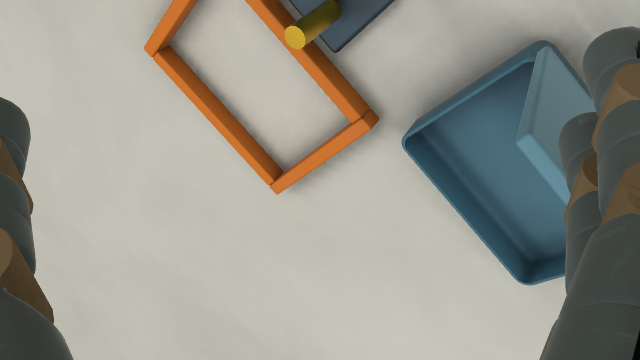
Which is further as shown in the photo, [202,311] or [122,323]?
[122,323]

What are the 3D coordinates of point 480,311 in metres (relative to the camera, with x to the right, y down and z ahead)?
(0.145, 0.119, 0.509)

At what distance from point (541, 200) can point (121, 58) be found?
41.0 centimetres

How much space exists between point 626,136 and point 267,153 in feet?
1.495

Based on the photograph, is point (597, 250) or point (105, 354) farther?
point (105, 354)

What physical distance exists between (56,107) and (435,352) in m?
0.513

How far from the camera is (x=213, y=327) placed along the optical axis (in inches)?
31.26

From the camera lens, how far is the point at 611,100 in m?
0.093

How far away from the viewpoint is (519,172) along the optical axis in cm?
40.4

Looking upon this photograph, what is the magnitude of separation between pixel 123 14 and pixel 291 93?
7.20 inches

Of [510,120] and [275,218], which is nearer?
[510,120]

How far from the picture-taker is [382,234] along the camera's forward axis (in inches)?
20.28

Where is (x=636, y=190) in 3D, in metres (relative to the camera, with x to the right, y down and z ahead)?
(0.040, 0.001, 0.071)

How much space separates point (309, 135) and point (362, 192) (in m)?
0.069

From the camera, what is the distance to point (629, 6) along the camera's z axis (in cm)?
31.3

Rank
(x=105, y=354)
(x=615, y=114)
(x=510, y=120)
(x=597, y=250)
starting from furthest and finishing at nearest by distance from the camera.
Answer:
(x=105, y=354)
(x=510, y=120)
(x=615, y=114)
(x=597, y=250)

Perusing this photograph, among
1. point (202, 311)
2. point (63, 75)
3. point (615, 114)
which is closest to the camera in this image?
point (615, 114)

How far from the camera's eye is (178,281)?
768 millimetres

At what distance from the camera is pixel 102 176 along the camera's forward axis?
0.708 meters

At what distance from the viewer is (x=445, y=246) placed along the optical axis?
485 millimetres

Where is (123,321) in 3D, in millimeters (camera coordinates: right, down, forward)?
(-331, 238, 949)

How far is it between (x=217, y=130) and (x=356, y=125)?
17.1 cm

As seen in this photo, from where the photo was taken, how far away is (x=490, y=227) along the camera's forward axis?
43.0 centimetres
